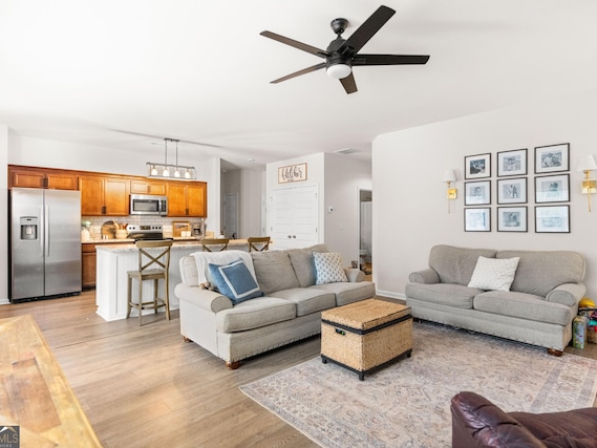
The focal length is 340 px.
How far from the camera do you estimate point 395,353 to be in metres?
2.96

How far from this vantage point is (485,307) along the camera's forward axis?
3614mm

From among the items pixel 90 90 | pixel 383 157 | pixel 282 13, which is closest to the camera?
pixel 282 13

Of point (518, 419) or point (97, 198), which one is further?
point (97, 198)

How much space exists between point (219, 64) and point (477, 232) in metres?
3.88

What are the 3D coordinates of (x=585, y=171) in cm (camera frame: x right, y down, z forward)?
(319, -58, 384)

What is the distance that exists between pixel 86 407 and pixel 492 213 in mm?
4827

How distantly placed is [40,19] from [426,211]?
4.88 metres

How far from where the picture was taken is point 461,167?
4813 millimetres

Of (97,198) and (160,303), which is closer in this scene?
(160,303)

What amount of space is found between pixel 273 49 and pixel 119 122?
10.2ft

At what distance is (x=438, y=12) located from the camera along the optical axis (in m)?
2.36

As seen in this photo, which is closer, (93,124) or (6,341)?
(6,341)

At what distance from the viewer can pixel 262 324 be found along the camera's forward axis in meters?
3.04

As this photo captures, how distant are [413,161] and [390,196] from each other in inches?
26.4

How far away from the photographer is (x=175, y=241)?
22.8ft

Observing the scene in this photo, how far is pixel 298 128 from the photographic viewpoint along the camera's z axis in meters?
5.20

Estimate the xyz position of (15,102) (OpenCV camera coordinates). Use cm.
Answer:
(-345, -148, 400)

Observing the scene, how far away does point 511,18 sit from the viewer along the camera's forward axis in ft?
8.05

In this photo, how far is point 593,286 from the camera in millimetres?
3833

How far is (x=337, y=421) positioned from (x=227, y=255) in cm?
202

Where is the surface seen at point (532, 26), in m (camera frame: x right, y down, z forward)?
(1.75, -1.47, 2.57)

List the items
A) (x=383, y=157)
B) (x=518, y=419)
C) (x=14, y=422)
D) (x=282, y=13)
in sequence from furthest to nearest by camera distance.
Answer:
(x=383, y=157) → (x=282, y=13) → (x=518, y=419) → (x=14, y=422)
